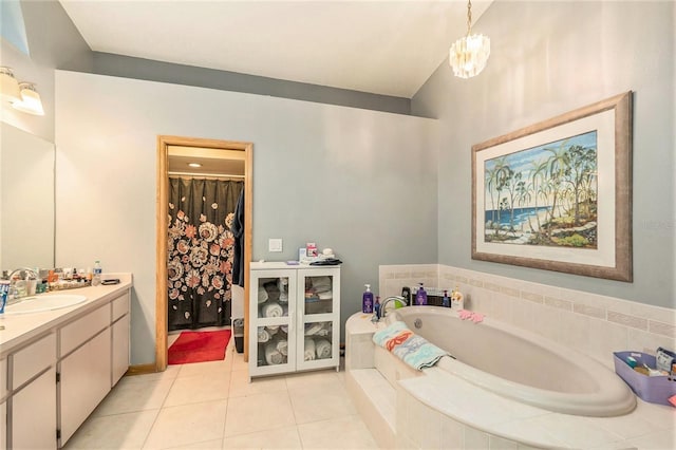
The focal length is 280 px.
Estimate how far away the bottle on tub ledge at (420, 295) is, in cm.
265.6
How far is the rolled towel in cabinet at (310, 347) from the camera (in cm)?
243.6
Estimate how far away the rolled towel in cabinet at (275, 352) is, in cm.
236.9
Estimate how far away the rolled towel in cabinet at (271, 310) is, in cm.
236.3
